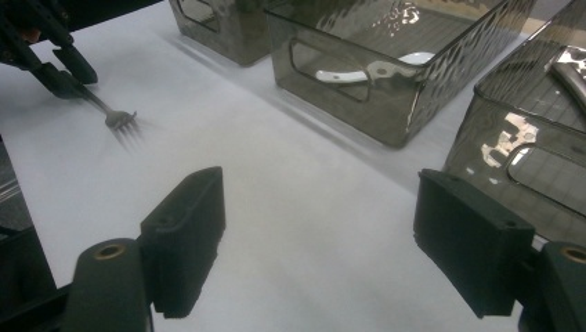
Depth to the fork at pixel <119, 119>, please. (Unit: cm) 29.3 cm
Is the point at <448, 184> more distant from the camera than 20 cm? no
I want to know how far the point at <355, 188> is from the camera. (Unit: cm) 22.2 cm
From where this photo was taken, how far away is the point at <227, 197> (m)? 0.225 m
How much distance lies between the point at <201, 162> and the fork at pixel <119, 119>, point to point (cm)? 11.1 cm
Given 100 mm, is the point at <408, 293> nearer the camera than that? no
